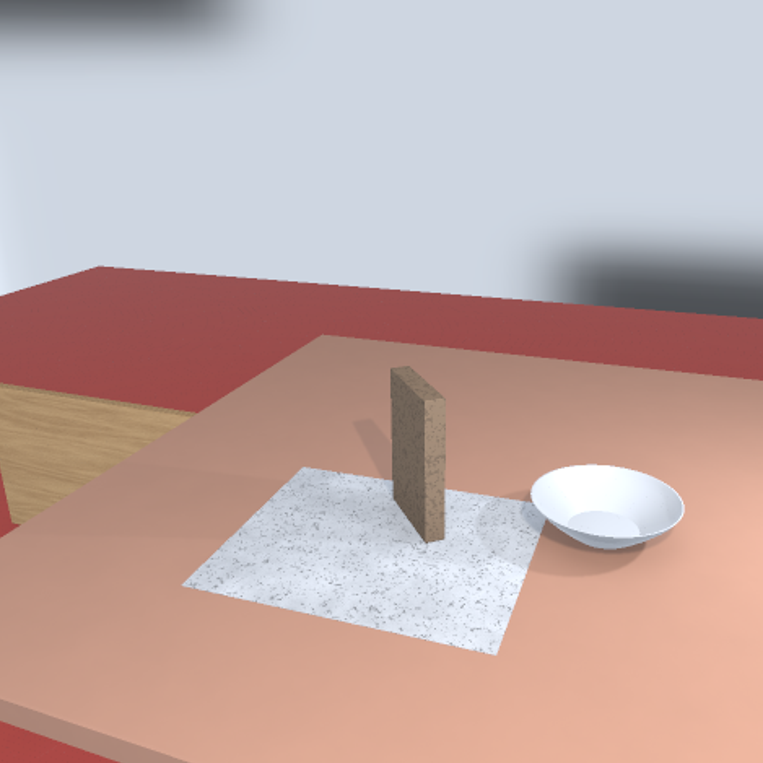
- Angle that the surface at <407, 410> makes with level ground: 90°
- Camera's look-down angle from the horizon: 21°
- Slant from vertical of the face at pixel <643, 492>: 46°
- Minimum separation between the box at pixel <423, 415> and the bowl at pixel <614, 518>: 9.6 cm
